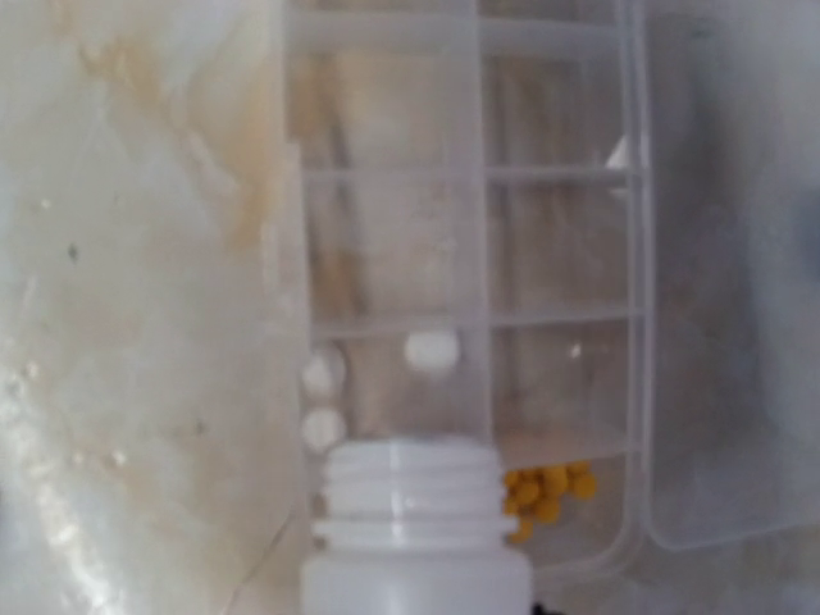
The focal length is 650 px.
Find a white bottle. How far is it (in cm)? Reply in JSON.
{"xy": [414, 528], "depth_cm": 8.0}
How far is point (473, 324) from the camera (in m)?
0.127
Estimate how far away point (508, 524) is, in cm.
8.7
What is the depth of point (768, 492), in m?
0.150
